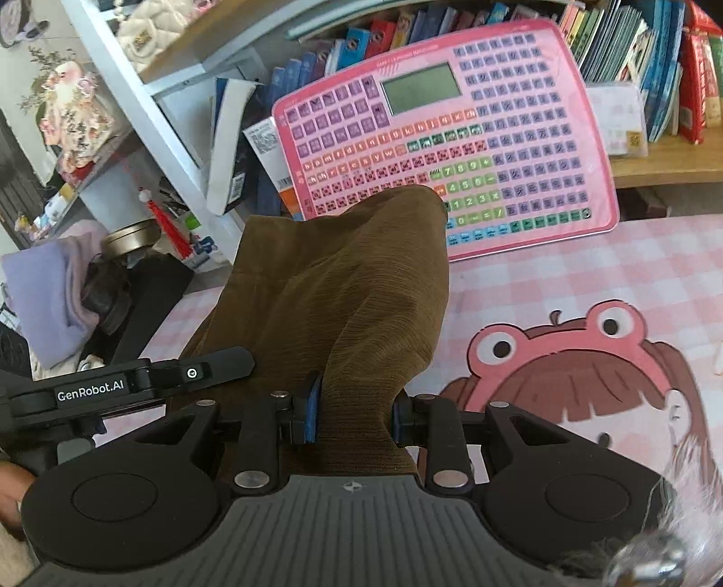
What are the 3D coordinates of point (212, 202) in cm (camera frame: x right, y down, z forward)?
(-16.7, -12.0, 37.6)

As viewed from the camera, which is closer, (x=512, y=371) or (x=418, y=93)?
(x=512, y=371)

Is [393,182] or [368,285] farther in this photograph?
[393,182]

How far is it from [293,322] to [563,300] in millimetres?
206

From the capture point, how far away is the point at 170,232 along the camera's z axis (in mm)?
500

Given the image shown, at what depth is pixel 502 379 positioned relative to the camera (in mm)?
208

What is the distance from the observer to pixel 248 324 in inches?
6.73

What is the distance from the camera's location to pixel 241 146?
1.141ft

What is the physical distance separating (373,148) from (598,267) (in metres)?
0.234

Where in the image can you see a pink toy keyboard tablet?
(457, 145)

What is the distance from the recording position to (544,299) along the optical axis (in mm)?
236

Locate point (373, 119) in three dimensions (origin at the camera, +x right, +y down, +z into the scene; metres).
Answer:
(0.023, -0.175, 0.292)

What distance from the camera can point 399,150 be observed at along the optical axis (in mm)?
294

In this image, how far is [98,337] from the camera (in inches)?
18.46

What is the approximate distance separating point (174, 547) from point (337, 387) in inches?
3.14

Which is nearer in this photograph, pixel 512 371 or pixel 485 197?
pixel 512 371

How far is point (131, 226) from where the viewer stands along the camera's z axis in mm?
559

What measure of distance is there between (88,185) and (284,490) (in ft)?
2.718
